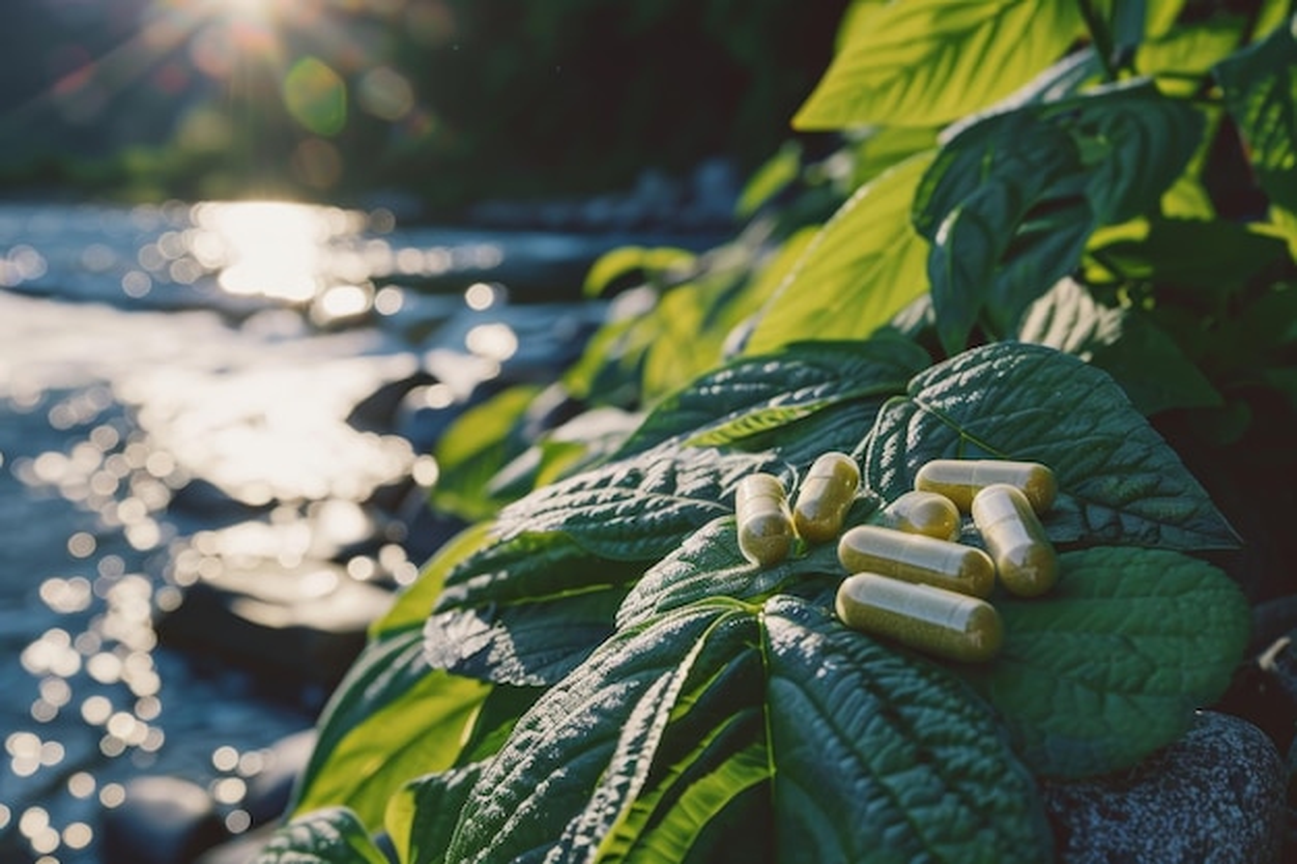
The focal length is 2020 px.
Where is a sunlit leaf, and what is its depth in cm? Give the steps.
Pixel: (574, 560)
Endpoints: (434, 664), (769, 456)
Span in the image = √((769 − 434)² + (664 − 456)²) = 394 px
Actual span ≈ 5.7 cm
Distance = focal length × actual span / span in the image = 2020 × 5.7 / 394 = 29.2 cm
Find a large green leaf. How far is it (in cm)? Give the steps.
Pixel: (1055, 438)
Endpoints: (894, 400), (1233, 533)
Span in the image = √((1233 − 894)² + (533 − 400)²) = 364 px
Actual span ≈ 4.9 cm
Distance = focal length × actual span / span in the image = 2020 × 4.9 / 364 = 27.2 cm
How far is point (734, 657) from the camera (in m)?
0.239
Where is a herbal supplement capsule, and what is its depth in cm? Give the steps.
Pixel: (920, 616)
Endpoints: (838, 593), (1001, 639)
Span in the image = √((1001 − 838)² + (639 − 593)²) = 169 px
Actual span ≈ 2.0 cm
Distance = focal length × actual span / span in the image = 2020 × 2.0 / 169 = 23.9 cm
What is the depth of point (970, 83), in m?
0.408
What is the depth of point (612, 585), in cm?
29.7
